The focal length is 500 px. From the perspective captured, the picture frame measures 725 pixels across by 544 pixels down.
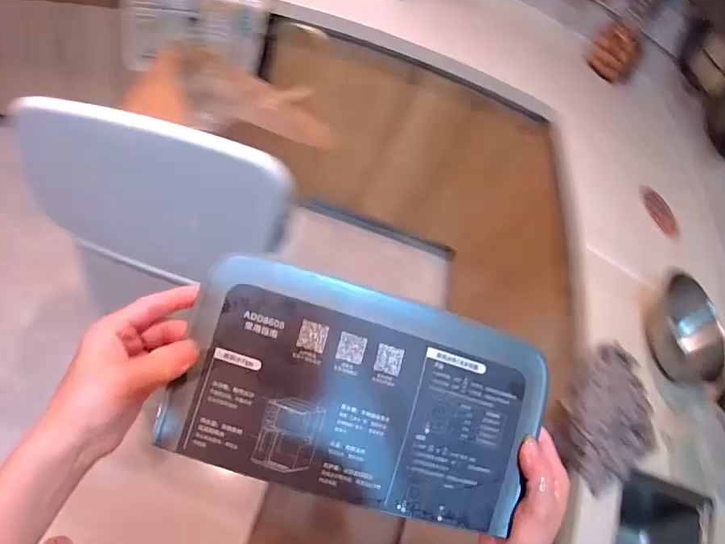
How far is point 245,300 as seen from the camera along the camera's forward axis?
321mm

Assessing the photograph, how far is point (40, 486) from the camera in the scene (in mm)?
238

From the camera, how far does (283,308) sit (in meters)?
0.325

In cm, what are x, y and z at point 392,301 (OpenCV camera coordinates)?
(2.1, 2.1, 35.3)

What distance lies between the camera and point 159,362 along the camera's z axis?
0.897 ft

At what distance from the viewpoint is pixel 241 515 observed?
1.192 m

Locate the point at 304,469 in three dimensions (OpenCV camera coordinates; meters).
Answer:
(-0.033, 0.126, 0.300)

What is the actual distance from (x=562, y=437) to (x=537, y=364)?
18.85 inches

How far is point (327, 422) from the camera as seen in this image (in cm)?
31.3

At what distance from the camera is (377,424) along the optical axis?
1.054 ft

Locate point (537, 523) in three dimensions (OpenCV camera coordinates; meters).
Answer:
(0.135, 0.167, 0.304)

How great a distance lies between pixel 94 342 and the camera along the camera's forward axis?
27.1 cm

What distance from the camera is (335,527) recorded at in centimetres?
128.6
